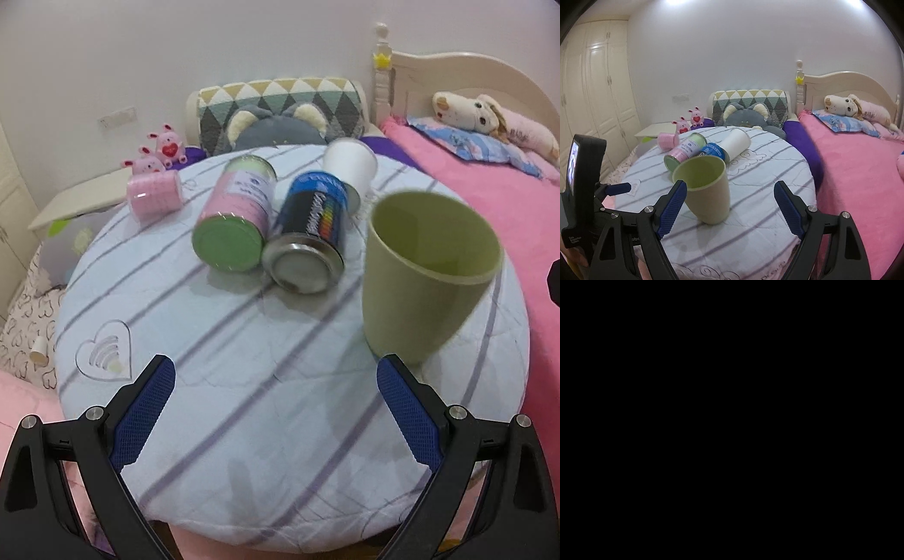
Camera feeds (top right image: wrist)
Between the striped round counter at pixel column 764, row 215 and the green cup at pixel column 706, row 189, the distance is 12.3 cm.
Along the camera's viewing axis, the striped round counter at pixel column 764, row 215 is 20.4 cm out.
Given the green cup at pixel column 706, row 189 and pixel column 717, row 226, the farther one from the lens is pixel column 717, row 226.
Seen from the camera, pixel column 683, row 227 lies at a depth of 19.5 cm.
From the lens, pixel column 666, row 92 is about 139.3 cm away.
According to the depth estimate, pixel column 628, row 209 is 21.8 cm from the camera.
